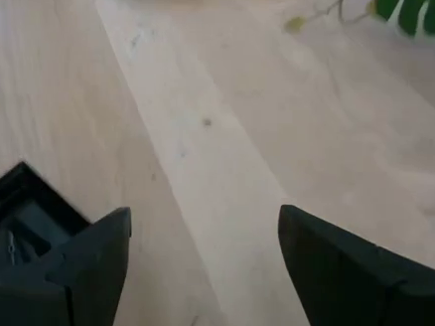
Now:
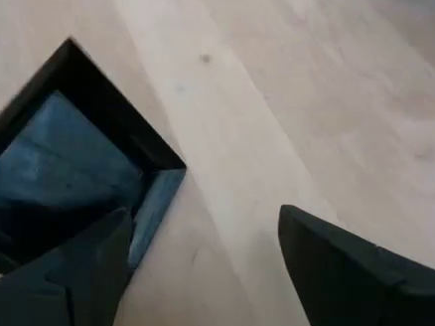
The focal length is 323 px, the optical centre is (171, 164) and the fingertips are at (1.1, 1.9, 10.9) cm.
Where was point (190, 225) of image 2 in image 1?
[190, 294]
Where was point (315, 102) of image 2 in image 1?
[316, 161]
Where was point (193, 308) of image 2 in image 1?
out of view
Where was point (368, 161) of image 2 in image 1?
[373, 221]
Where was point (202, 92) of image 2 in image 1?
[203, 157]
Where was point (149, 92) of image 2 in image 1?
[153, 160]
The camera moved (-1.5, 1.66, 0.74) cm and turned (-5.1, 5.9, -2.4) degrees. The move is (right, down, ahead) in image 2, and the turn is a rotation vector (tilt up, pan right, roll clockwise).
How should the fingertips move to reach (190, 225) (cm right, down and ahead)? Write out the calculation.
Match in image 1: (190, 294)
Lens distortion: small
With the camera's turn undone = (190, 294) rotated by (5.1, -5.9, 2.4) degrees = (152, 262)
Shift in x = 152 - 190 = -38 px
Pixels from centre = 152 - 171 = -19 px
Depth = (focal length × move right - pixels from centre × move ahead) / shift = (323 × (-1.5) - (-19) × 0.74) / (-38) = (-484.5 - (-14.06)) / (-38) = -470.44 / (-38) = 12.4 cm
Right of the camera = (x - centre x) × depth / focal length = (190 - 171) × 12.4 / 323 = 0.7 cm
Down from the camera = (y - centre y) × depth / focal length = (225 - 164) × 12.4 / 323 = 2.3 cm
Offset = (right, down, depth) - fingertips = (0.7, 2.3, 12.4) - (1.1, 1.9, 10.9) = (-0.4, 0.4, 1.5) cm
Between the fingers? maybe
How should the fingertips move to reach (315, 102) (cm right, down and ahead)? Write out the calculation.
Match in image 1: (316, 161)
Lens distortion: small
With the camera's turn undone = (316, 161) rotated by (5.1, -5.9, 2.4) degrees = (279, 138)
Shift in x = 279 - 315 = -36 px
Pixels from centre = 279 - 171 = 108 px
Depth = (focal length × move right - pixels from centre × move ahead) / shift = (323 × (-1.5) - 108 × 0.74) / (-36) = (-484.5 - 79.92) / (-36) = -564.42 / (-36) = 15.7 cm
Right of the camera = (x - centre x) × depth / focal length = (315 - 171) × 15.7 / 323 = 7.0 cm
Down from the camera = (y - centre y) × depth / focal length = (102 - 164) × 15.7 / 323 = -3.0 cm
Offset = (right, down, depth) - fingertips = (7.0, -3.0, 15.7) - (1.1, 1.9, 10.9) = (5.9, -4.9, 4.8) cm
Between the fingers? no
